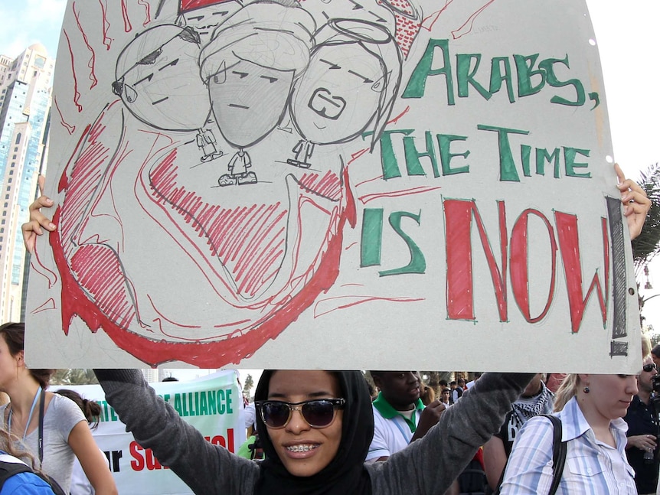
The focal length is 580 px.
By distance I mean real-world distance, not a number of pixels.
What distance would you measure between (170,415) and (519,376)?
952 mm

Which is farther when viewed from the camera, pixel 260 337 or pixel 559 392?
pixel 559 392

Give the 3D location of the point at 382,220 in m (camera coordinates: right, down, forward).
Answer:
(0.14, -0.07, 1.51)

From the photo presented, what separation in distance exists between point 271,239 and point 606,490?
156cm

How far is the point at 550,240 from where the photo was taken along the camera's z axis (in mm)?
1483

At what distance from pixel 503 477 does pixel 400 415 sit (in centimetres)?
110

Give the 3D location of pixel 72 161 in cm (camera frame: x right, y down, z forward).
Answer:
(-76, -25, 170)

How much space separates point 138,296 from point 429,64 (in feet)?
3.37

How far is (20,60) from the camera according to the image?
38.1m

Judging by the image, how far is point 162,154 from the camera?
5.37ft

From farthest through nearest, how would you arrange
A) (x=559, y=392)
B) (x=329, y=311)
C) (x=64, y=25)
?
(x=559, y=392) > (x=64, y=25) > (x=329, y=311)

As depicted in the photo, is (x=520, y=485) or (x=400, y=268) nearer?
(x=400, y=268)

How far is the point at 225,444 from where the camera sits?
5289 mm

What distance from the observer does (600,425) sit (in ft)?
7.57

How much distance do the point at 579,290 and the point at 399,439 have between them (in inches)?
75.4

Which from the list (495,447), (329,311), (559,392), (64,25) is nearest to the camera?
(329,311)

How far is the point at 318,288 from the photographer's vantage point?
148 cm

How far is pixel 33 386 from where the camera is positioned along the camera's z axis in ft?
8.77

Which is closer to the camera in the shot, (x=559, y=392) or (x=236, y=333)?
(x=236, y=333)

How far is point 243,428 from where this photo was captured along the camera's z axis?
17.7 feet

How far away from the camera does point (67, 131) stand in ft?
5.65

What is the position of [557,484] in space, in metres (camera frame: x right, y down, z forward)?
(0.82, 0.85, 2.07)

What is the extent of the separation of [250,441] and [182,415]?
91 cm
